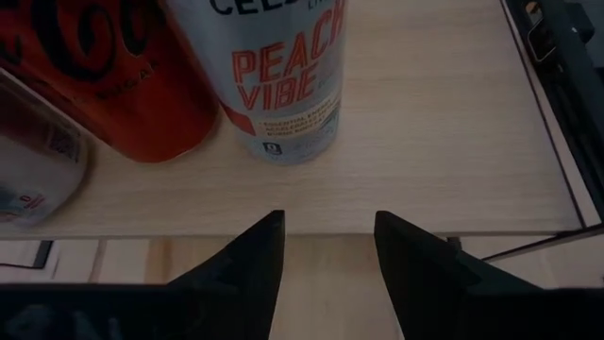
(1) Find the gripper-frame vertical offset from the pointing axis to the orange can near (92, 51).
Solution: 5.9 cm up
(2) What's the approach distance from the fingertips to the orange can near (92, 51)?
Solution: 1.1 cm
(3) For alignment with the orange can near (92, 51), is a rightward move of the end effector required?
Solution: nope
